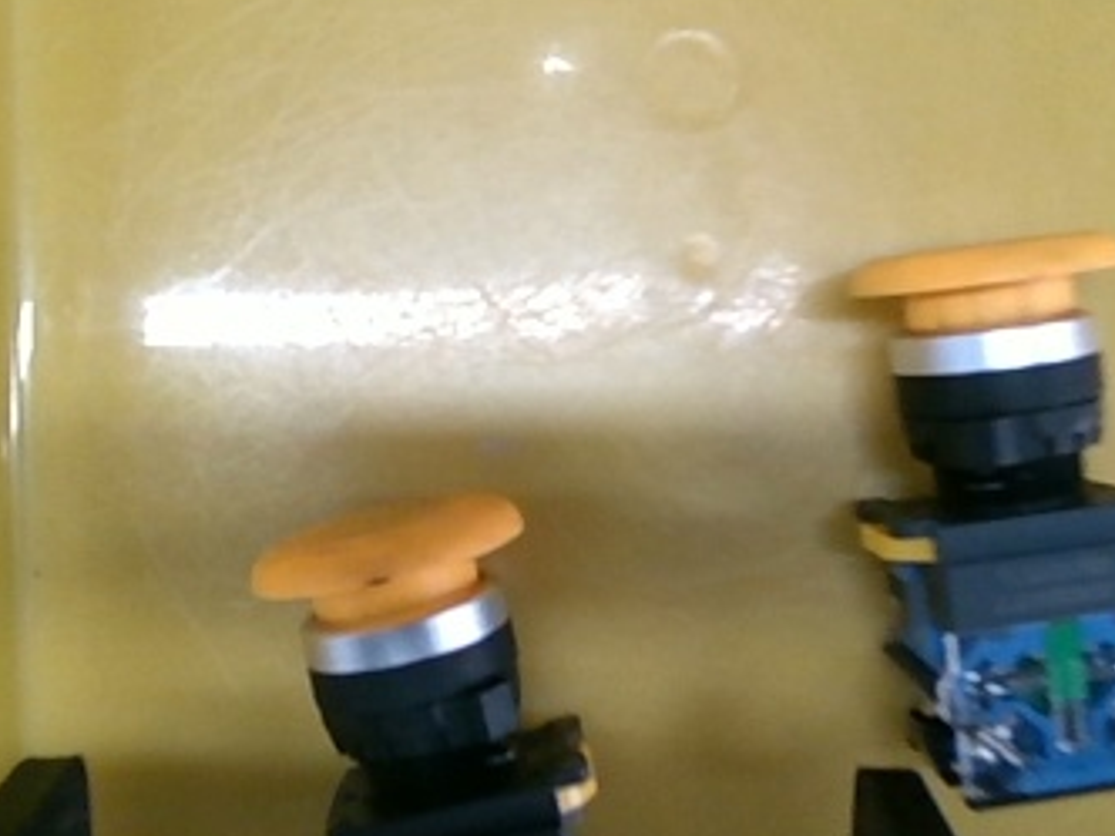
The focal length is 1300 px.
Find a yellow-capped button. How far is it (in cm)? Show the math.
Pixel: (384, 565)
Opposite edges: (257, 592), (507, 542)
Span in pixels = √((507 − 257)² + (592 − 542)²) = 255 px
Physical span ≈ 3.6 cm
Depth = focal length × physical span / span in pixels = 1300 × 3.6 / 255 = 18.4 cm
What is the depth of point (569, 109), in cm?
20.9
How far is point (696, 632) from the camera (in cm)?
20.7
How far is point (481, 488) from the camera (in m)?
0.206
